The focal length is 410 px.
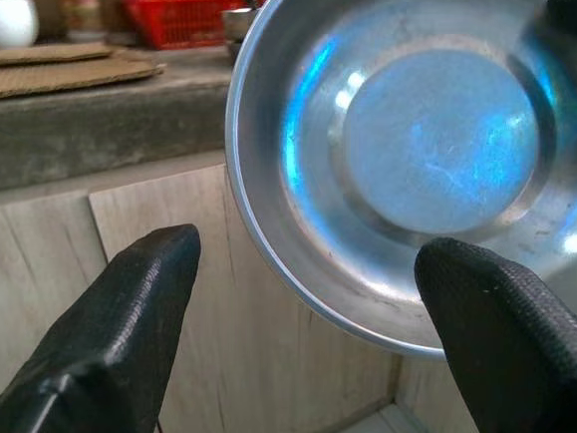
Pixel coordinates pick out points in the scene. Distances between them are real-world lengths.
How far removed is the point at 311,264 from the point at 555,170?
0.376 ft

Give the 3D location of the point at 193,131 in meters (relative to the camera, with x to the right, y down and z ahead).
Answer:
(-0.107, -0.096, 0.452)

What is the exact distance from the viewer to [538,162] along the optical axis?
0.178 m

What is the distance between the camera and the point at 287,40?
0.158m

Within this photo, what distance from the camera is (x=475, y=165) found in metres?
0.177

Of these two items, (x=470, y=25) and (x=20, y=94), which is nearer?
(x=470, y=25)

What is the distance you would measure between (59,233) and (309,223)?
0.370 metres

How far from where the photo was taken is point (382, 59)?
174 millimetres

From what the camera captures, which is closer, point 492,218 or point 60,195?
point 492,218

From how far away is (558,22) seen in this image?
0.161 m

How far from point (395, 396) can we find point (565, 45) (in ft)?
3.152

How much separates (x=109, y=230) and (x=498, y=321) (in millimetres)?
457

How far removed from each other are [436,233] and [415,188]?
0.075 feet

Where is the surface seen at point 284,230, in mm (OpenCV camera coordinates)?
(-2, 6, 167)

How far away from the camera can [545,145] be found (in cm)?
17.6

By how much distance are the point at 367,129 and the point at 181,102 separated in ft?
1.006

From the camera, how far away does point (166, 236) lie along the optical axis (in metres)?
0.090

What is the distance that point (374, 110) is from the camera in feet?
0.578

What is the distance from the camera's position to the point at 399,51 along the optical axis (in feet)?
0.570

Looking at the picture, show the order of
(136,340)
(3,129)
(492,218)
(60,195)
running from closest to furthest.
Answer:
(136,340), (492,218), (3,129), (60,195)

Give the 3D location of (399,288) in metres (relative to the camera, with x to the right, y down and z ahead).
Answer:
(0.047, 0.031, 0.173)

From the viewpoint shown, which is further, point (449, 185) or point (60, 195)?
point (60, 195)

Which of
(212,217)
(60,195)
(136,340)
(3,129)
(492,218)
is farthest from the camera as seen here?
(212,217)
